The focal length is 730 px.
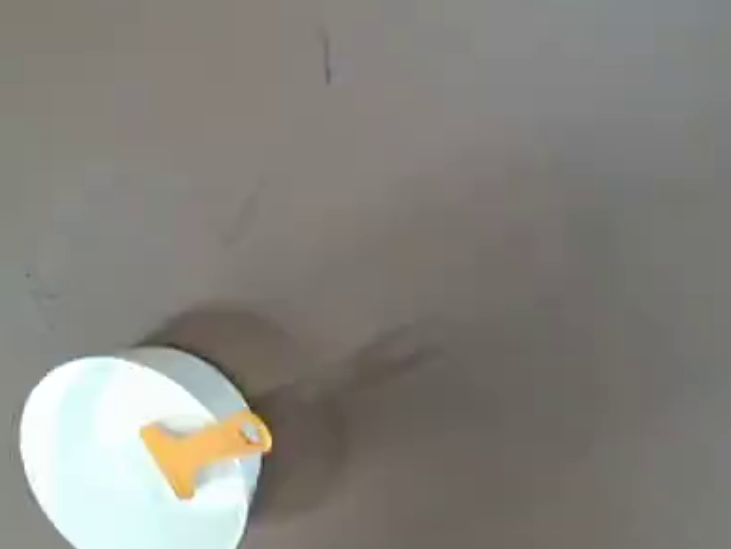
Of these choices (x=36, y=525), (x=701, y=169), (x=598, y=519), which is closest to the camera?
(x=701, y=169)

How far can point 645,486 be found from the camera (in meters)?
0.313

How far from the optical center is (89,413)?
36.2 centimetres

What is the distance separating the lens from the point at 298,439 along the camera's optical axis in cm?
35.3

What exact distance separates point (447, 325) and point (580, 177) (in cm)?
8.3

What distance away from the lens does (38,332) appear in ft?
1.244

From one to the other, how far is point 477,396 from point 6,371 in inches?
10.11

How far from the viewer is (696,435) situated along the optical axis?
0.301 meters

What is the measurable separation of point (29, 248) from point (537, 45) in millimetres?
261

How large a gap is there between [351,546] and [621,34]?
0.865ft

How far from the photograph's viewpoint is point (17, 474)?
16.20 inches

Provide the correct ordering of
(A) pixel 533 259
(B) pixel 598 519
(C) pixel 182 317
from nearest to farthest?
1. (A) pixel 533 259
2. (B) pixel 598 519
3. (C) pixel 182 317

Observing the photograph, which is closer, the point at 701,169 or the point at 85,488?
the point at 701,169

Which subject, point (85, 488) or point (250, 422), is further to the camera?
point (85, 488)

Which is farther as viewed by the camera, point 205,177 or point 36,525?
point 36,525

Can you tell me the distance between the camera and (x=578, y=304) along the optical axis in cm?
30.0

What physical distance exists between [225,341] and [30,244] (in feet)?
0.372

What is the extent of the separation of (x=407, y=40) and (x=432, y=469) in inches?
7.49

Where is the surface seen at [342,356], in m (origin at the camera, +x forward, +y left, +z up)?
(0.335, 0.011, -0.039)

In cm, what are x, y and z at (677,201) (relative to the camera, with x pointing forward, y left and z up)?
(28.0, -11.9, 2.8)

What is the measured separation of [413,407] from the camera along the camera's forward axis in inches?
13.09

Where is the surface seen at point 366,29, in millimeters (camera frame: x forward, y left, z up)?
(294, 0, 97)

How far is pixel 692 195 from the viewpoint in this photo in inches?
10.94
